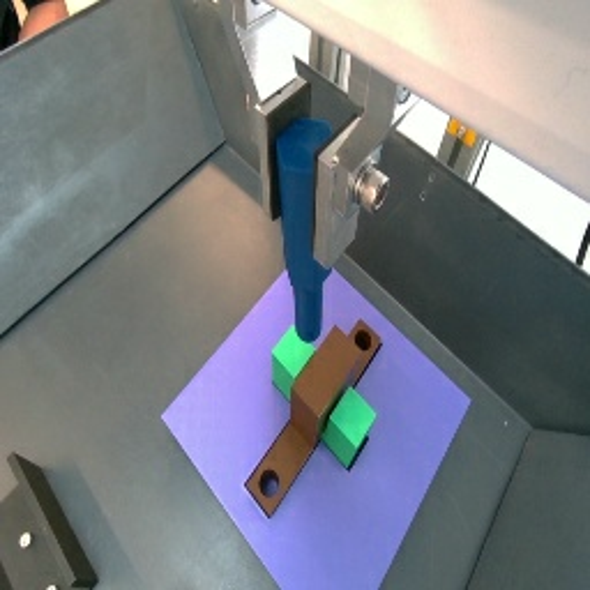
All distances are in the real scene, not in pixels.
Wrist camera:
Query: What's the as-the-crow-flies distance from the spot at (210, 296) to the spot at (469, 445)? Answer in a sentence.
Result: The real-world distance between the spot at (210, 296) and the spot at (469, 445) is approximately 0.347m.
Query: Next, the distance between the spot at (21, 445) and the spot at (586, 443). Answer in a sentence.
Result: The distance of the spot at (21, 445) from the spot at (586, 443) is about 0.611m.
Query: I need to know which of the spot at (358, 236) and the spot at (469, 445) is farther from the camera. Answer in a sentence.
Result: Comparing the spot at (358, 236) with the spot at (469, 445), the object at greater depth is the spot at (358, 236).
